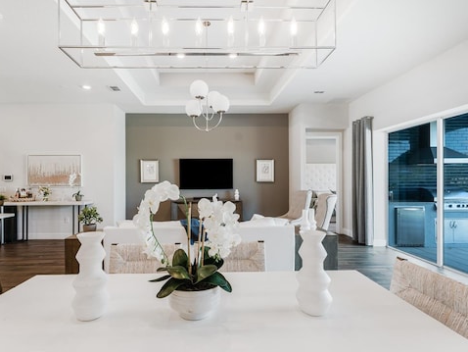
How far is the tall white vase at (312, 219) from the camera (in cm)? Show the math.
Edge pixels: (311, 208), (312, 230)
Actual size ≈ 23.3 cm
Size in the image = √((312 − 311)² + (230 − 208)²) = 22 px
Focal length ≈ 300 px
Distance = focal length × actual size / size in the image = 300 × 23.3 / 22 = 317.7 cm
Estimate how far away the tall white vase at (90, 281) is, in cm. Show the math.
Edge pixels: (91, 231), (88, 321)
Actual size ≈ 32.6 cm
Size in the image = √((91 − 88)² + (321 − 231)²) = 90 px
Distance = focal length × actual size / size in the image = 300 × 32.6 / 90 = 108.7 cm
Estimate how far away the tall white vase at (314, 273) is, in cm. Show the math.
Edge pixels: (314, 229), (313, 316)
Actual size ≈ 32.4 cm
Size in the image = √((314 − 313)² + (316 − 229)²) = 87 px
Distance = focal length × actual size / size in the image = 300 × 32.4 / 87 = 111.7 cm
